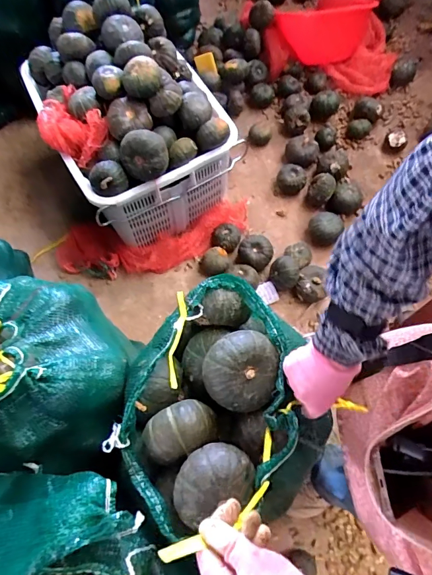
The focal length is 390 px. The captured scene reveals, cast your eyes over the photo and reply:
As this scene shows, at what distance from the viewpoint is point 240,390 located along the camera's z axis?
52.0 cm

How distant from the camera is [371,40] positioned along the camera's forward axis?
5.252ft

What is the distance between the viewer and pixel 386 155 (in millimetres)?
1475

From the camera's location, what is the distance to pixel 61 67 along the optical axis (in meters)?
1.001

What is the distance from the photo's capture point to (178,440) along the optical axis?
1.665ft

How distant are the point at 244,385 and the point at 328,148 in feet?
4.001

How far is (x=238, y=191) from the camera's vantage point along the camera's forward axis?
4.615ft

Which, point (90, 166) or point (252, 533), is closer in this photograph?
point (252, 533)

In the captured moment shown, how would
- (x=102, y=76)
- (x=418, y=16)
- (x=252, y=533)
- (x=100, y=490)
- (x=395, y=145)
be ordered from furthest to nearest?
(x=418, y=16), (x=395, y=145), (x=102, y=76), (x=100, y=490), (x=252, y=533)

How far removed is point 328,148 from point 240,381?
1215 mm

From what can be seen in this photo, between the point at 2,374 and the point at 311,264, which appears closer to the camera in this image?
the point at 2,374

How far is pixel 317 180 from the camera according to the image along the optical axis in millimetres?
1319

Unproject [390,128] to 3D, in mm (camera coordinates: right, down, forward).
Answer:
(674, -615, 1511)

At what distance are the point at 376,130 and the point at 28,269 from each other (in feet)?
4.379

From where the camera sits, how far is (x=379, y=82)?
151.7 cm

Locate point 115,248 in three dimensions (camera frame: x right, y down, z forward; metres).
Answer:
(-0.340, -0.130, 1.316)

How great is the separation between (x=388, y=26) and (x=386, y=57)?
0.708ft

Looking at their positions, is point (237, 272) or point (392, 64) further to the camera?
point (392, 64)

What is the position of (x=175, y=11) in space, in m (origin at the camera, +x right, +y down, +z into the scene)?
(-0.143, -0.974, 1.375)

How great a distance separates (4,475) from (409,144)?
1608 mm

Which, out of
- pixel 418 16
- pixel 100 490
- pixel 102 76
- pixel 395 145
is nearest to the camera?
pixel 100 490

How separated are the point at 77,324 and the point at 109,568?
0.338 metres

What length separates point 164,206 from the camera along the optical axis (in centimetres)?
112.8
